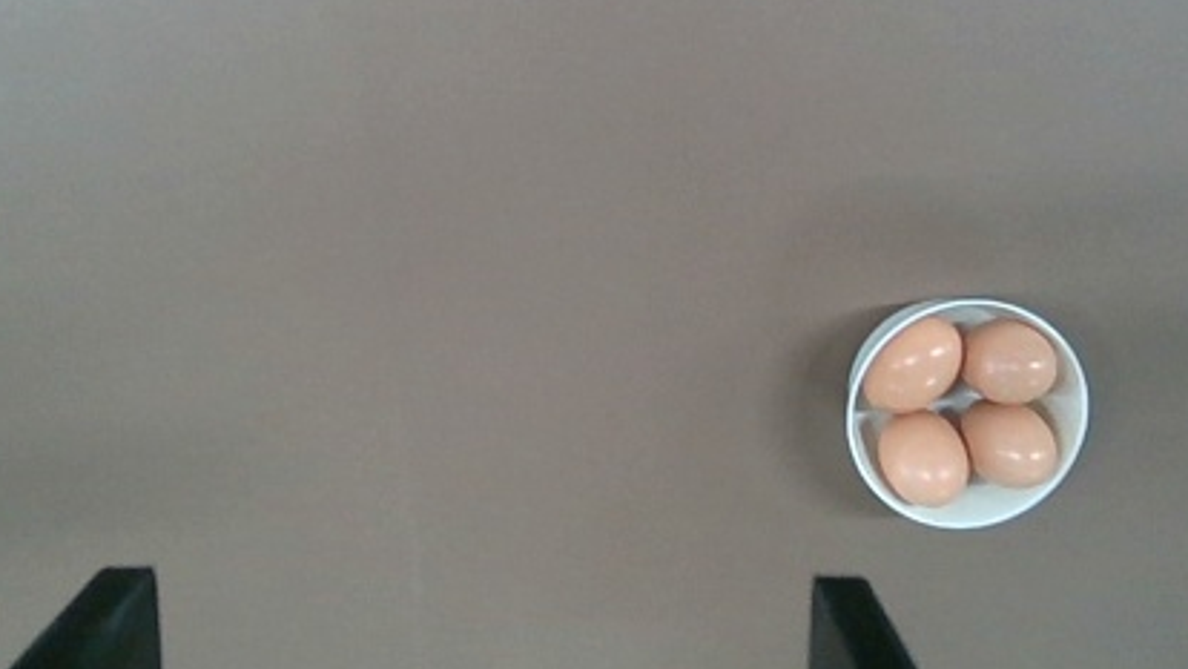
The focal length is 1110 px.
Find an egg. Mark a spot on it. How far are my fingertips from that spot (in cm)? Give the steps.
Where the fingertips would meet: pixel (493, 598), depth: about 16.4 cm
Egg: pixel (919, 446), depth: about 54.6 cm
Forward = object depth - fingertip depth = 54.6 - 16.4 = 38.2 cm
Right of the fingertips: about 18.5 cm
Down from the fingertips: about 6.5 cm
Straight-line distance = sqrt(forward^2 + right^2 + down^2) = sqrt(38.2^2 + 18.5^2 + 6.5^2) = 42.9 cm
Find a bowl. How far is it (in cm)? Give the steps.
Location: (991, 503)
Opposite edges: (847, 413), (1086, 413)
Size in pixels = 1086 - 847 = 239 px
Real size: about 11.5 cm
Depth = focal length * real size / size in pixels = 1110 * 11.5 / 239 = 53.4 cm
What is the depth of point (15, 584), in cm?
61.6
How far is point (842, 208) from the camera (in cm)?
57.3
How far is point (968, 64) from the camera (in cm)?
55.9
